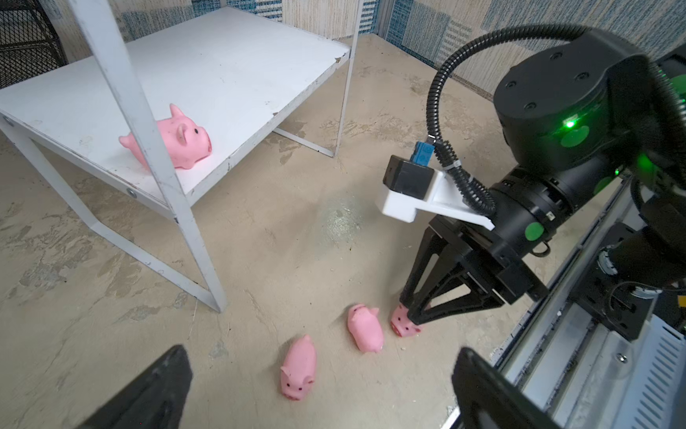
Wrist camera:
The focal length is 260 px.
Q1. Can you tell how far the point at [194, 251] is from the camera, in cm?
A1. 18.4 cm

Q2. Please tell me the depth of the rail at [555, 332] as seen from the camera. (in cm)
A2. 33.8 cm

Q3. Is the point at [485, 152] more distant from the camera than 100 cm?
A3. no

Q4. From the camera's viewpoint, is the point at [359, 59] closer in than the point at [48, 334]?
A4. no

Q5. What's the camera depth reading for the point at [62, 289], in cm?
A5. 26.3 cm

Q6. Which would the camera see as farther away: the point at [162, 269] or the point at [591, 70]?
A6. the point at [162, 269]

